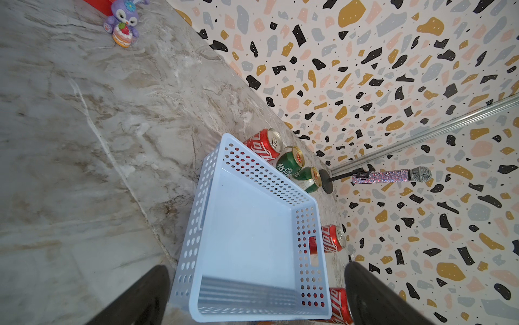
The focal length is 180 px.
- the red can at (265,143) lateral side vs the fingertips: right
- fingertip distance (the bright green can at (290,163)): 336 millimetres
- jaw tips to the dark green-and-white aluminium can at (307,178) forward along the gripper's pointing direction: 336 millimetres
- gripper lateral delta to the dark green-and-white aluminium can at (307,178): 128 millimetres to the right
- the red can at (265,143) approach depth from the gripper tips: 276 millimetres
